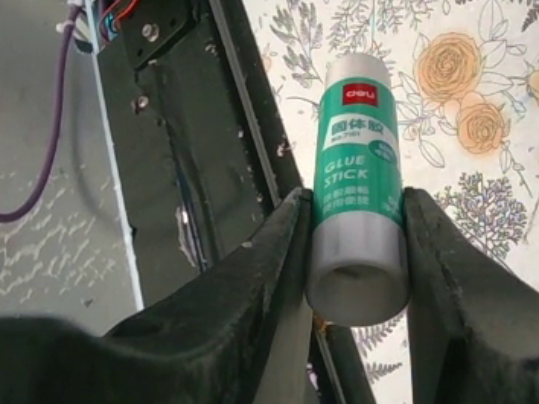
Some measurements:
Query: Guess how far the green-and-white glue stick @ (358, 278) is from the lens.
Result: ~4.7 in
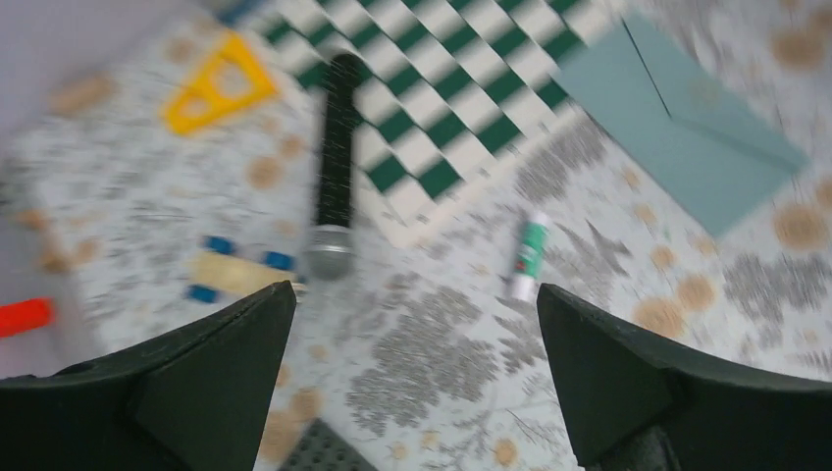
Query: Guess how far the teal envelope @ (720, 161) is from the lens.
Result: ~15.0 in
